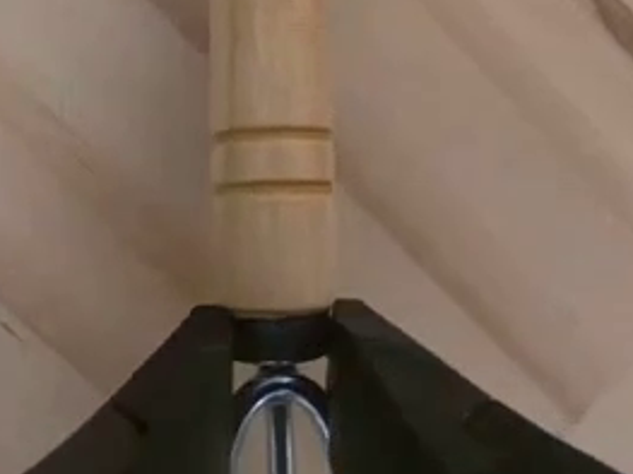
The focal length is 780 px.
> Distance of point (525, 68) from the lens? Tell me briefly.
13.5 centimeters, roughly.
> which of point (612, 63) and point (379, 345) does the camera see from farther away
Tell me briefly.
Point (612, 63) is deeper.
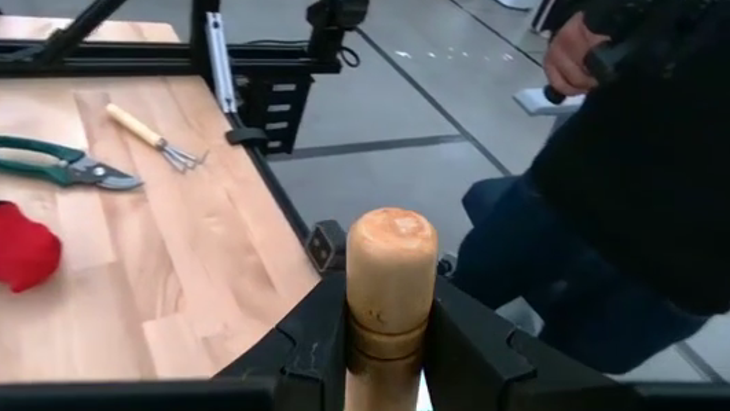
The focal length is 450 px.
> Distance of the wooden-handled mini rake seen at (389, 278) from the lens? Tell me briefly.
8.3 centimeters, roughly.
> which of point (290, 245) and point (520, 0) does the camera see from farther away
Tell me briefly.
Point (520, 0) is deeper.
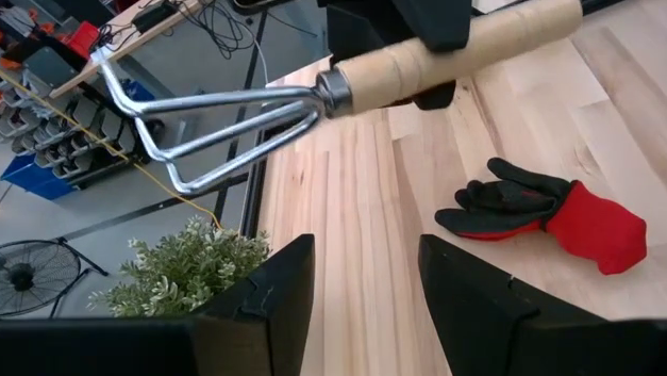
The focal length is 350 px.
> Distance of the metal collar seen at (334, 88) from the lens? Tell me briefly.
10.7 centimeters, roughly.
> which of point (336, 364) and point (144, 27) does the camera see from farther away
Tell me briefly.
Point (144, 27) is deeper.
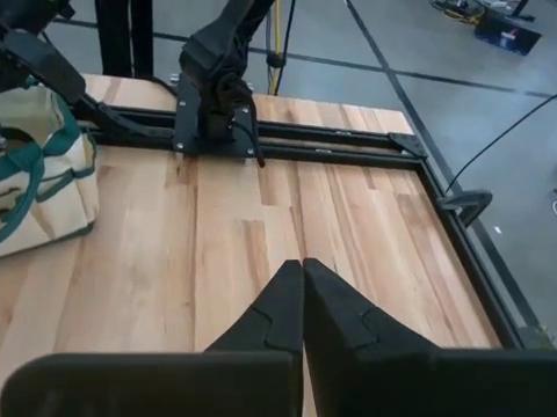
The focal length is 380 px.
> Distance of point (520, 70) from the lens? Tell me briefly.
342.3 centimeters, roughly.
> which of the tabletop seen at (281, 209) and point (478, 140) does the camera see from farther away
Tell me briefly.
Point (478, 140) is deeper.
